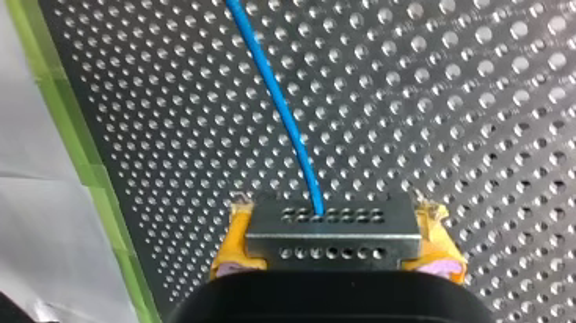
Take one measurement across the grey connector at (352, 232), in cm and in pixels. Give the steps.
Real size: about 4.2 cm
Endpoints: (245, 236), (417, 230)
Apparent size = sqrt((417 - 245)^2 + (236 - 230)^2) = 172 px
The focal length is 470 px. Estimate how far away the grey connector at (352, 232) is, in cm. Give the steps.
Distance = focal length * real size / apparent size = 470 * 4.2 / 172 = 11.5 cm
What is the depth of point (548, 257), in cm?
32.8
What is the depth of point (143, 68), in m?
0.417
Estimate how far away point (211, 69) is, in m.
0.385
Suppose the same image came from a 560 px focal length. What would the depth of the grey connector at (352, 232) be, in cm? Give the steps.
Distance = focal length * real size / apparent size = 560 * 4.2 / 172 = 13.7 cm
